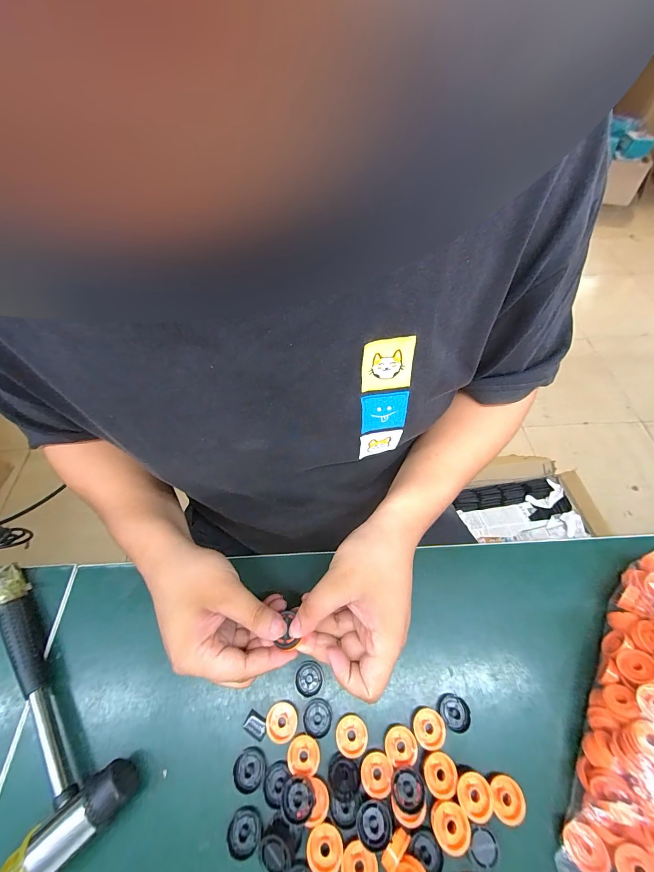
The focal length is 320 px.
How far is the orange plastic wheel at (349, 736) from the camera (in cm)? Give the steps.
Edge pixels: (351, 713), (351, 759)
Actual size ≈ 3.8 cm
Size in the image = 759 − 713 = 46 px
Depth = focal length × actual size ÷ size in the image = 320 × 3.8 ÷ 46 = 26.4 cm
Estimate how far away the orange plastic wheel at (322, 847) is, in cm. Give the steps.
Edge pixels: (324, 822), (324, 871)
Actual size ≈ 3.6 cm
Size in the image = 871 − 822 = 49 px
Depth = focal length × actual size ÷ size in the image = 320 × 3.6 ÷ 49 = 23.5 cm
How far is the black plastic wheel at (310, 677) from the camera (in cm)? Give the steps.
Edge pixels: (308, 660), (308, 698)
Actual size ≈ 3.4 cm
Size in the image = 698 − 660 = 38 px
Depth = focal length × actual size ÷ size in the image = 320 × 3.4 ÷ 38 = 28.6 cm
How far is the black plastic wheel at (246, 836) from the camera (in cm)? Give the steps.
Edge pixels: (250, 805), (239, 860)
Actual size ≈ 4.2 cm
Size in the image = √((250 − 239)² + (860 − 805)²) = 56 px
Depth = focal length × actual size ÷ size in the image = 320 × 4.2 ÷ 56 = 24.0 cm
